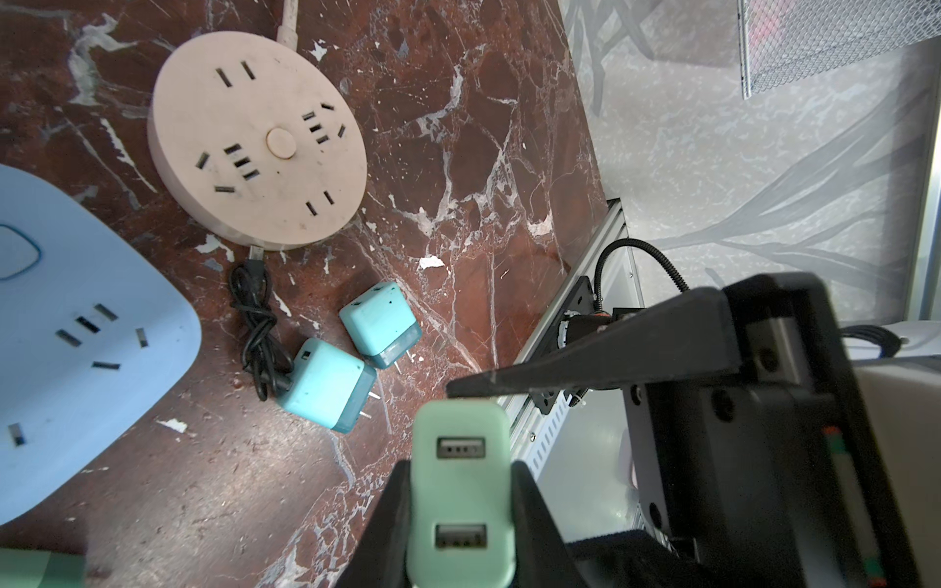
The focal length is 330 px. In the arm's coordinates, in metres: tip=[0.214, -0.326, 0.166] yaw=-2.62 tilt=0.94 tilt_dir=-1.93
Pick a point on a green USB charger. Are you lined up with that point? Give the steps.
Green USB charger: pixel (462, 546)
Where the gripper would land if it went straight down: (293, 404)
Offset right in the image ≈ -0.012 m (measured parallel to the ground, though from here the point appears right of the landing spot)
Offset up in the image ≈ -0.006 m
Image right, in the arm's axes = (cos(yaw), sin(yaw)) = (cos(-2.62), sin(-2.62)) = (-0.867, -0.498)
Image up, in the arm's axes = (-sin(yaw), cos(yaw)) = (0.498, -0.867)
Move = offset right × image right + offset up × image up = -0.012 × (-0.867, -0.498) + (-0.006) × (0.498, -0.867) = (0.007, 0.011) m
New position = tip + move = (0.214, -0.326) + (0.007, 0.011) = (0.221, -0.315) m
Length of the move = √(0.007² + 0.011²) = 0.013 m
Lined up (within 0.02 m)? 0.013 < 0.02, so yes
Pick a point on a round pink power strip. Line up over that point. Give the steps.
Round pink power strip: pixel (253, 131)
Where the gripper would land if it went straight down: (293, 404)
Offset right in the image ≈ -0.026 m
Offset up in the image ≈ 0.134 m
Image right, in the arm's axes = (cos(yaw), sin(yaw)) = (cos(-2.62), sin(-2.62)) = (-0.867, -0.498)
Image up, in the arm's axes = (-sin(yaw), cos(yaw)) = (0.498, -0.867)
Move = offset right × image right + offset up × image up = -0.026 × (-0.867, -0.498) + 0.134 × (0.498, -0.867) = (0.089, -0.103) m
New position = tip + move = (0.214, -0.326) + (0.089, -0.103) = (0.303, -0.429) m
Length of the move = √(0.089² + (-0.103)²) = 0.136 m
Lined up to begin with (within 0.02 m)? 0.136 ≥ 0.02, so no
